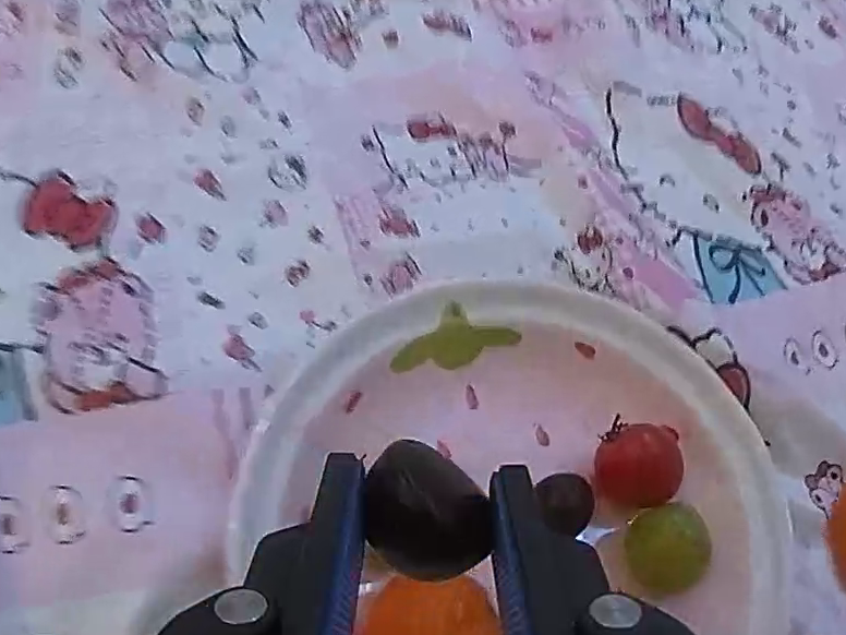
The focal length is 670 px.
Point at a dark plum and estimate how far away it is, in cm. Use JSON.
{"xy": [425, 507], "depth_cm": 11.1}
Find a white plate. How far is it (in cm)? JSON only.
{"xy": [726, 398], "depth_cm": 24.4}
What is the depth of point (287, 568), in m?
0.09
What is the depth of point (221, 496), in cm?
20.0
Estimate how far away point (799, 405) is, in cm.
25.1
